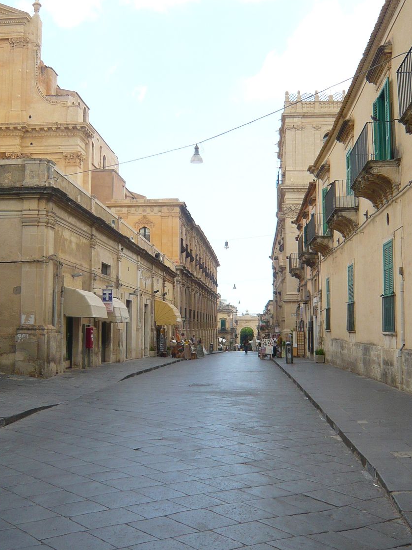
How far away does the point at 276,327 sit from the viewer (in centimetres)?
6114

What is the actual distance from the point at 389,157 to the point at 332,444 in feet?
25.3

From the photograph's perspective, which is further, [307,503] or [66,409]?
[66,409]

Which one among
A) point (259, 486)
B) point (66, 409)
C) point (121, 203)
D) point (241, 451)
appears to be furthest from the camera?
point (121, 203)

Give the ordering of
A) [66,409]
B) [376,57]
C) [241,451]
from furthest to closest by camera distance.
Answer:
1. [376,57]
2. [66,409]
3. [241,451]

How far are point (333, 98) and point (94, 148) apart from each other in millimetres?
16788

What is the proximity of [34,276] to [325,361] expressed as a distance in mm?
12578

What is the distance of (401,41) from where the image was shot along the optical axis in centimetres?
1249

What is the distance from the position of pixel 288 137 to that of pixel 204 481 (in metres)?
40.5

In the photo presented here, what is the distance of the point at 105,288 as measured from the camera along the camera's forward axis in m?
22.3

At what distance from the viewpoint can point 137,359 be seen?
95.5 feet

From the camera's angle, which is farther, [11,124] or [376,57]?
[11,124]

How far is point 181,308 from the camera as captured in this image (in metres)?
47.5

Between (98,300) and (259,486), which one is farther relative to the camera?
(98,300)

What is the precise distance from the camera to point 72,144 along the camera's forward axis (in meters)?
32.0

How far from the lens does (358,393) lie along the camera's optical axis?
38.8 ft

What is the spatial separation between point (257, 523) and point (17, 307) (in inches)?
527

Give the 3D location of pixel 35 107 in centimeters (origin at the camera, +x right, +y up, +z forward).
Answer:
(-880, 862, 3218)

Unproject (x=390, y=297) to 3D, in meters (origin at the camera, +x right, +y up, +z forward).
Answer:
(3.85, -0.48, 13.26)

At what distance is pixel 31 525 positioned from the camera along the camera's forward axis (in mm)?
4204

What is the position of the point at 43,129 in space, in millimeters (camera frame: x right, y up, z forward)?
(-8277, 7421, 31817)

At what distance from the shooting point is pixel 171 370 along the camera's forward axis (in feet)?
76.6

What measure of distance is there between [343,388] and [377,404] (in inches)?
117
